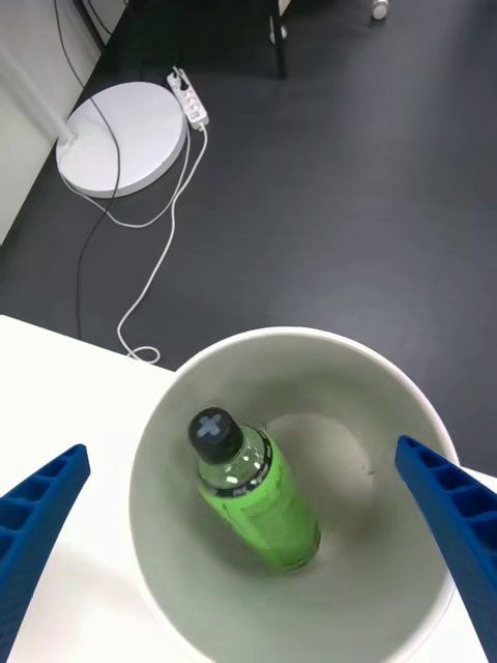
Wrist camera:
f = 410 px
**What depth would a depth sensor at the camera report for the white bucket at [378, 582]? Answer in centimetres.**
29.0 centimetres

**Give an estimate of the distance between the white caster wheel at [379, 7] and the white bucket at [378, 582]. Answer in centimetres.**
197.8 centimetres

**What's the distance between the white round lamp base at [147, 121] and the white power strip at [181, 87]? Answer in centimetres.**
22.7 centimetres

